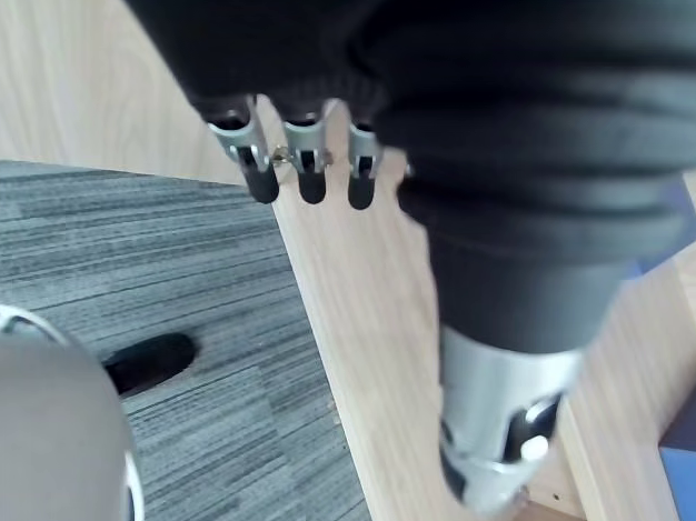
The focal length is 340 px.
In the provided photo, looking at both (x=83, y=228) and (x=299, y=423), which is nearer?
(x=83, y=228)

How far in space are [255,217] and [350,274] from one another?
0.212m

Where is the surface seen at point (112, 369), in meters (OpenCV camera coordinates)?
(-0.322, 0.150, 0.467)

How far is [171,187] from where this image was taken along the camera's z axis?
587mm

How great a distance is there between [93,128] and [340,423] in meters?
0.587

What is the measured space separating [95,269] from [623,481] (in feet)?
2.228

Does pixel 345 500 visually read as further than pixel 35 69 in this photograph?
Yes

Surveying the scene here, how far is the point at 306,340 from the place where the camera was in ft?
2.092

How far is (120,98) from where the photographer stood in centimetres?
35.7

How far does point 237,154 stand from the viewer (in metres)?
0.144

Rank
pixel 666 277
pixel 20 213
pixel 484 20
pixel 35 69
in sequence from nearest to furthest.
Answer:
pixel 484 20
pixel 35 69
pixel 666 277
pixel 20 213

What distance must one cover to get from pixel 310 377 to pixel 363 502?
25.6 centimetres

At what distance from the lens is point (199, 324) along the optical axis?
55.7cm

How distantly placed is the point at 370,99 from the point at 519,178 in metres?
0.033

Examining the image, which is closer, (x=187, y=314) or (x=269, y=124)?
(x=269, y=124)

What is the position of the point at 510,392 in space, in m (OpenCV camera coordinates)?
(0.026, 0.021, 0.052)

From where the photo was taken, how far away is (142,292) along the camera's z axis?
530 millimetres

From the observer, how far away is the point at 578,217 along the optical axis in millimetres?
43

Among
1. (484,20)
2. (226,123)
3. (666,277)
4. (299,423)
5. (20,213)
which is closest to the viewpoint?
(484,20)

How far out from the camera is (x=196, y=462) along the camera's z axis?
1.669ft

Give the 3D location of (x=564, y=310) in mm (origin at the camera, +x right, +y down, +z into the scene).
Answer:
(31, 7, 46)

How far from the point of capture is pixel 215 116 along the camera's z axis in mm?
109
